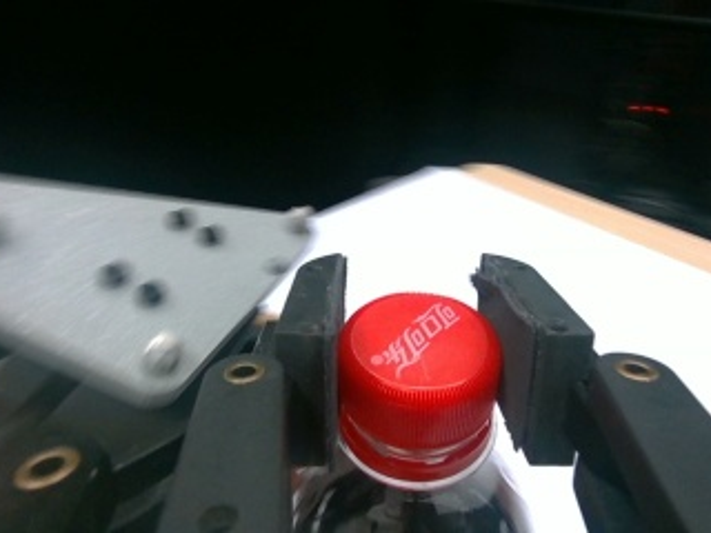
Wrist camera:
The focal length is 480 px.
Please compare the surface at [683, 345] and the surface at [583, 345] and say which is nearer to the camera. The surface at [583, 345].
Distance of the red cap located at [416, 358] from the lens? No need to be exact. 8 cm.
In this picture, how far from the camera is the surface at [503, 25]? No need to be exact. 137 cm.
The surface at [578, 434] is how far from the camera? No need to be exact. 7 cm.
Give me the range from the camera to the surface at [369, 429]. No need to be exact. 8 cm.
